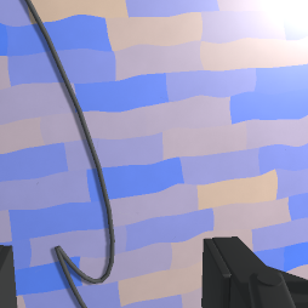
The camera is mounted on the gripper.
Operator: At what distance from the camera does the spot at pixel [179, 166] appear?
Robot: 38.9cm
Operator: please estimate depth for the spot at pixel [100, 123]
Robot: 35.9cm
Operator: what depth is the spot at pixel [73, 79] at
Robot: 34.7cm
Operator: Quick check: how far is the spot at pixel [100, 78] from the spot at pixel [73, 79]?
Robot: 2.3cm
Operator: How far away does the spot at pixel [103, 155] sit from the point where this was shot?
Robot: 36.4cm
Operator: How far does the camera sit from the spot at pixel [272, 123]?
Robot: 41.3cm
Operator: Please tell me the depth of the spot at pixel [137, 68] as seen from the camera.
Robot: 36.3cm
